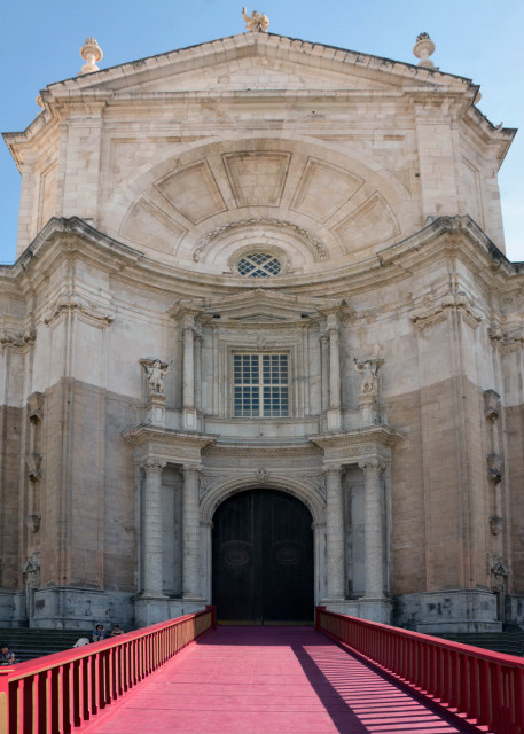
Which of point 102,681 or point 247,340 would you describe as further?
point 247,340

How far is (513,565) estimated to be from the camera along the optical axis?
28266 mm

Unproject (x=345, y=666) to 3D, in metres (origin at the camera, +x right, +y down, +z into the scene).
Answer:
(1.39, 4.99, 15.37)

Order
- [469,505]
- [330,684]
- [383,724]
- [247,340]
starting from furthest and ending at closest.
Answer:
[247,340], [469,505], [330,684], [383,724]

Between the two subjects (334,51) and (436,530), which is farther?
(334,51)

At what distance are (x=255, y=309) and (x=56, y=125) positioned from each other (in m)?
9.37

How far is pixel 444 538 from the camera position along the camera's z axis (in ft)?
86.0

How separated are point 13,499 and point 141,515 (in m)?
4.32

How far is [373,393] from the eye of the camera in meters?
29.0

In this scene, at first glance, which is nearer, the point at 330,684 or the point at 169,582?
the point at 330,684

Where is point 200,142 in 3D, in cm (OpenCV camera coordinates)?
(-211, -762, 3142)

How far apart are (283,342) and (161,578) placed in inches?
354

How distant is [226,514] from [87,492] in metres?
5.32

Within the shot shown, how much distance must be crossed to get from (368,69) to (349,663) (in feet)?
72.9

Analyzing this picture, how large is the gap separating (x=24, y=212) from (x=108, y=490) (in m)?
11.2

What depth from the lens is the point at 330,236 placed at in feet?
107

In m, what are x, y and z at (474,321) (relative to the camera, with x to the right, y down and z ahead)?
(6.50, -1.39, 28.33)

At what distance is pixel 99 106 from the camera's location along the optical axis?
31250mm

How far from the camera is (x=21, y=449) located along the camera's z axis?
29516 mm

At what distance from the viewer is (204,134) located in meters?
31.5

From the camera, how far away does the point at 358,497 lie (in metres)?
28.8

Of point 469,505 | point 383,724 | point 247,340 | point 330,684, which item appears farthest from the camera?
point 247,340

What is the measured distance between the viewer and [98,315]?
2850 centimetres
